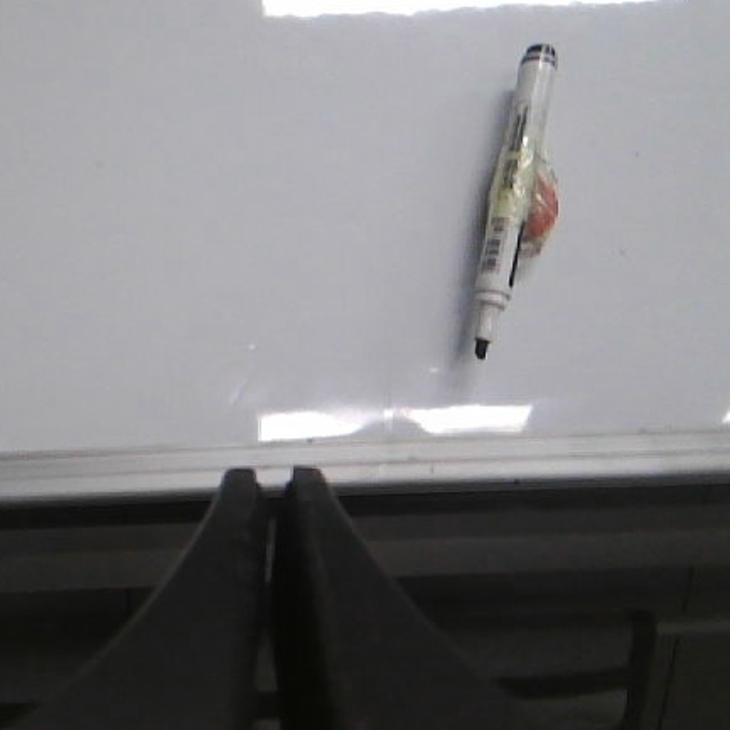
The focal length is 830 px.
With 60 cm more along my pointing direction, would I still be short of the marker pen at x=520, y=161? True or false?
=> False
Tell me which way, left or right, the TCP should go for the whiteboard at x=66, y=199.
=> left
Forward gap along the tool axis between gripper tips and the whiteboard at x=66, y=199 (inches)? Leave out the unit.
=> 9.6
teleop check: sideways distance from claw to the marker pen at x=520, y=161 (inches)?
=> right: 4.1
